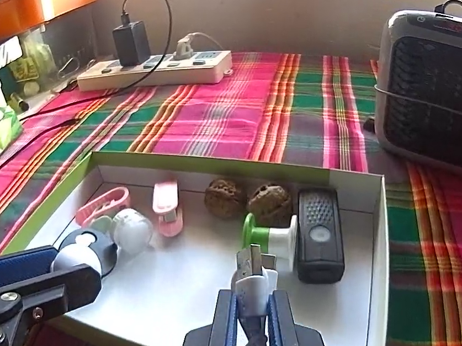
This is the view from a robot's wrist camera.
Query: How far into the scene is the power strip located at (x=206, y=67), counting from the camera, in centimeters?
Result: about 42.3cm
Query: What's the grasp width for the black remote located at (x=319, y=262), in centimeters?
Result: about 2.6cm
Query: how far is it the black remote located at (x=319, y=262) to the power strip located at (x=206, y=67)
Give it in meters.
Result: about 0.341m
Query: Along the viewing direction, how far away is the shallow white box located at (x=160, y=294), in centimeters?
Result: about 20.1cm
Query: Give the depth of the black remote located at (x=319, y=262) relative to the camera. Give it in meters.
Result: about 0.183m
